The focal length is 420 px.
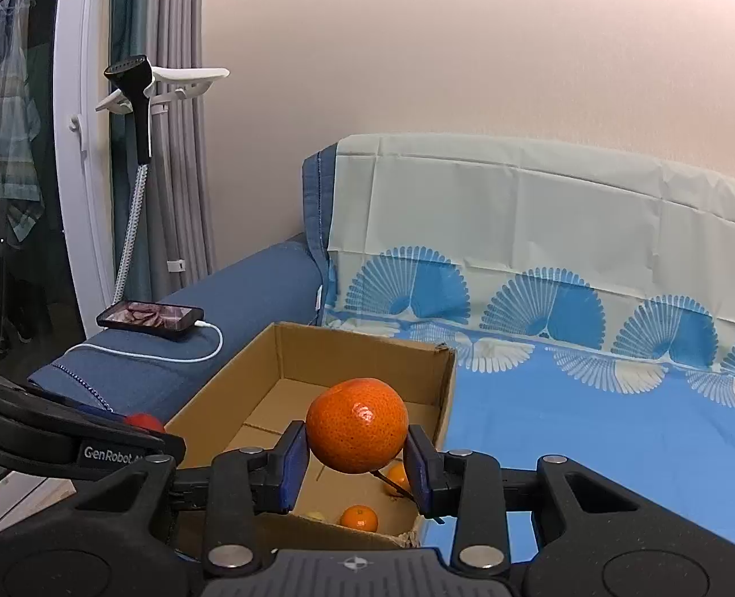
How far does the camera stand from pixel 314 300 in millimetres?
906

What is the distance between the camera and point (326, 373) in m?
0.665

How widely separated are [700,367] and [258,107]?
4.325ft

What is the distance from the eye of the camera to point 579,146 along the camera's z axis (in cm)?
79.0

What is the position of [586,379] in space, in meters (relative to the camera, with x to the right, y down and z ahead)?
(0.422, 0.148, 0.732)

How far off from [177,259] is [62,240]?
441 mm

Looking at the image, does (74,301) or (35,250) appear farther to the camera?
(35,250)

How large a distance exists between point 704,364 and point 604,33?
2.629ft

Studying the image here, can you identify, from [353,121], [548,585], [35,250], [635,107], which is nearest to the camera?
[548,585]

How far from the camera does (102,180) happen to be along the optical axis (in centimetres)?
102.5

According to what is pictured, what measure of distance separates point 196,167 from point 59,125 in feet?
1.532

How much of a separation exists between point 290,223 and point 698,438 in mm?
1127

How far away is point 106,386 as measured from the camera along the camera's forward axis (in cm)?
42.9

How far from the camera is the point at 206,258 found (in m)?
1.279

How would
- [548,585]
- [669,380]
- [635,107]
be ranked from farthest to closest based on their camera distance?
[635,107] → [669,380] → [548,585]

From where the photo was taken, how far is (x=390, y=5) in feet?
2.948

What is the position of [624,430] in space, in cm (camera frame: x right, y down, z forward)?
(42.9, 20.9, 58.8)

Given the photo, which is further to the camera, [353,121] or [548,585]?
[353,121]

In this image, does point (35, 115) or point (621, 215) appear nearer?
point (621, 215)

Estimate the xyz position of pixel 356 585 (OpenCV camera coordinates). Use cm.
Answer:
(-0.1, 3.9, 4.8)

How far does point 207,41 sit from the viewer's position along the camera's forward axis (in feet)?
3.539

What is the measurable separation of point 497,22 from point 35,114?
1504 mm

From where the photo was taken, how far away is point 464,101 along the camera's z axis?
3.054 feet
